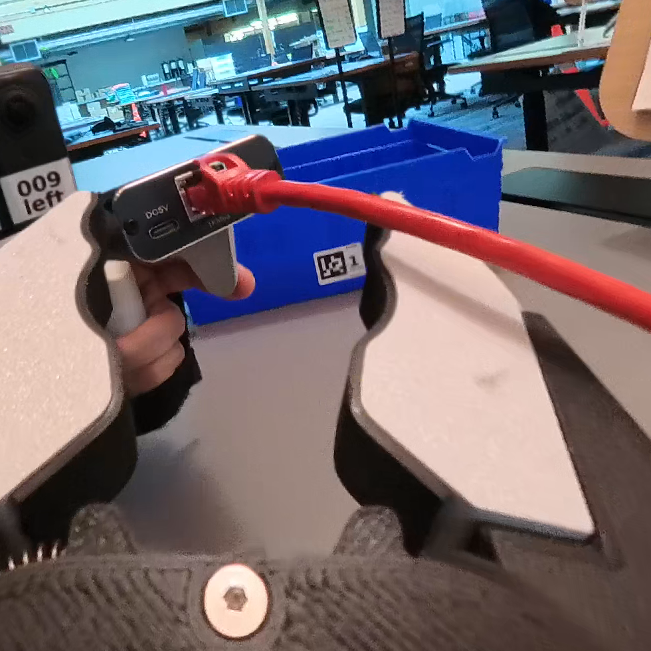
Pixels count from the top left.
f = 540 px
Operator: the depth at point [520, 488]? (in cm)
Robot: roughly 7.3 centimeters
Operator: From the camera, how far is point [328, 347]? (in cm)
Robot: roughly 39.5 centimeters
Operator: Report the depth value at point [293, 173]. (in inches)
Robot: roughly 23.4 inches
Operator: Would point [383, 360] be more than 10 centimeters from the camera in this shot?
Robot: no
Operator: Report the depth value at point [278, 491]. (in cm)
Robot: roughly 28.3 centimeters
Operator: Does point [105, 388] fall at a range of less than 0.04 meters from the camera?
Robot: no
